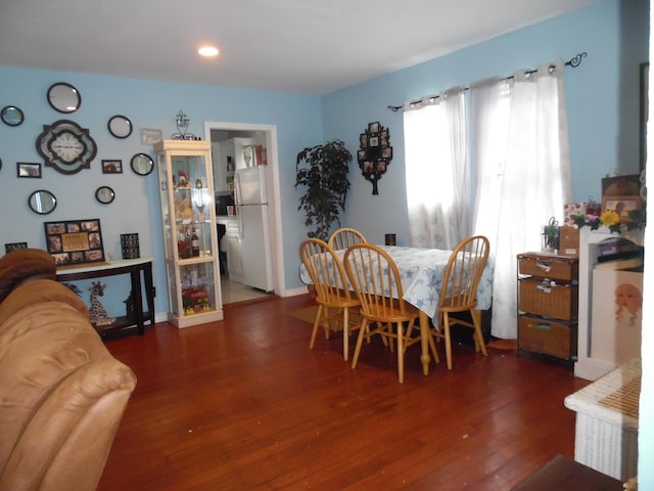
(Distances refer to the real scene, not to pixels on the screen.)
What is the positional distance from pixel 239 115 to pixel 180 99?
67 cm

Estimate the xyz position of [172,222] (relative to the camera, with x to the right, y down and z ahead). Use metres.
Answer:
(-1.52, -0.23, 4.45)

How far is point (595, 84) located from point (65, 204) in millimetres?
4464

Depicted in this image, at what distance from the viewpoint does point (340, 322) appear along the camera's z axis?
431 centimetres

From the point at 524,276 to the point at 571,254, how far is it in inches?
21.2

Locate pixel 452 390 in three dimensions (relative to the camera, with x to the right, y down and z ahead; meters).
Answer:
(0.76, 0.88, 2.77)

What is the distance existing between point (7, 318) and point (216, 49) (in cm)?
280

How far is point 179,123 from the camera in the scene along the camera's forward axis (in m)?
4.75

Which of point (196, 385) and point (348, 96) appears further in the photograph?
point (348, 96)

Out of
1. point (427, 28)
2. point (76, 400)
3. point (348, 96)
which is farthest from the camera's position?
point (348, 96)

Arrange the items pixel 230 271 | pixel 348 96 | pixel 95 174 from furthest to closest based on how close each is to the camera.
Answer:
pixel 230 271 → pixel 348 96 → pixel 95 174

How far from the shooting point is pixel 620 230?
8.55 feet

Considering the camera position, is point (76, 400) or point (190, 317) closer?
point (76, 400)

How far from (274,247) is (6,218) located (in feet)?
8.96

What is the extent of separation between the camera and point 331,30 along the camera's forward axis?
11.1 feet

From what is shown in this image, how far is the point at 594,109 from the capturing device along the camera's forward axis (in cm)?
313

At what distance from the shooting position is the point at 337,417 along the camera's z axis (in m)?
2.49

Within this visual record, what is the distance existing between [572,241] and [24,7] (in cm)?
371

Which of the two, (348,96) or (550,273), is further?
(348,96)

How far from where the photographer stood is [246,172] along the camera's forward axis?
230 inches

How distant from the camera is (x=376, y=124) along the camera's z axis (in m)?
4.95

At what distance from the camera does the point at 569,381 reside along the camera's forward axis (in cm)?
280

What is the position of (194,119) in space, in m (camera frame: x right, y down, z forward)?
(-1.41, -1.35, 4.84)
